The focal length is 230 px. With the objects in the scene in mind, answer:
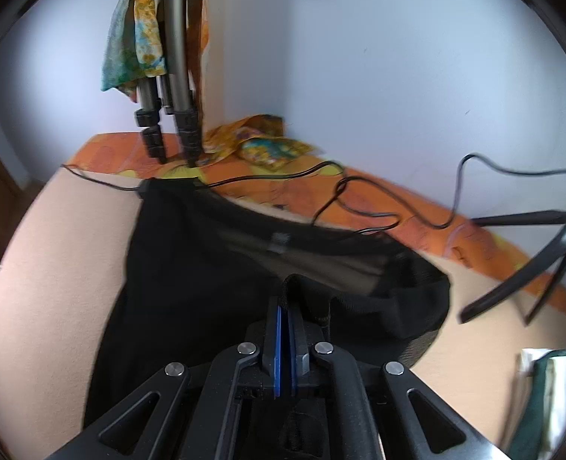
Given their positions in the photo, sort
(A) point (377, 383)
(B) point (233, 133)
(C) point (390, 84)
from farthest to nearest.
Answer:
(B) point (233, 133), (C) point (390, 84), (A) point (377, 383)

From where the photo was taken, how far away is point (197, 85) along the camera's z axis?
17.5cm

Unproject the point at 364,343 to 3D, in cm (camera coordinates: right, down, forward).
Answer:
(5.5, 7.5, 13.3)

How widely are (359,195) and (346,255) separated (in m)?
0.080

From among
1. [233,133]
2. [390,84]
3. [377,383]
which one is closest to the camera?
[377,383]

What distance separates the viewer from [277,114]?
23.1 cm

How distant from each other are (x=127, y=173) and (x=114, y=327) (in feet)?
0.640

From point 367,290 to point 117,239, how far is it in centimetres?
24.9

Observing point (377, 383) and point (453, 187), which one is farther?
point (453, 187)

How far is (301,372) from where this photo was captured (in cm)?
6.5

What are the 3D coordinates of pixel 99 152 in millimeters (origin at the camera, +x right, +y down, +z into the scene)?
(-294, -130, 269)

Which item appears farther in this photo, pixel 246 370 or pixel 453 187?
pixel 453 187

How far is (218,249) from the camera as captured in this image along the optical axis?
187 millimetres

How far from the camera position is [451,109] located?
0.162 metres

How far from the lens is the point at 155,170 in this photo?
24.8 cm

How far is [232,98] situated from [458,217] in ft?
1.052

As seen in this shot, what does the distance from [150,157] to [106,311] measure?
20.0cm

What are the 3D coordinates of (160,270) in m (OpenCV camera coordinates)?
(-0.102, 0.033, 0.171)

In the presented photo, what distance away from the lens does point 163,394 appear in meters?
0.048

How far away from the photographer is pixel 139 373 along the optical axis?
0.126 metres

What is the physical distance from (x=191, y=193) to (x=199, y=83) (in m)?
0.109

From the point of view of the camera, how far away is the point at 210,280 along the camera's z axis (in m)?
0.170
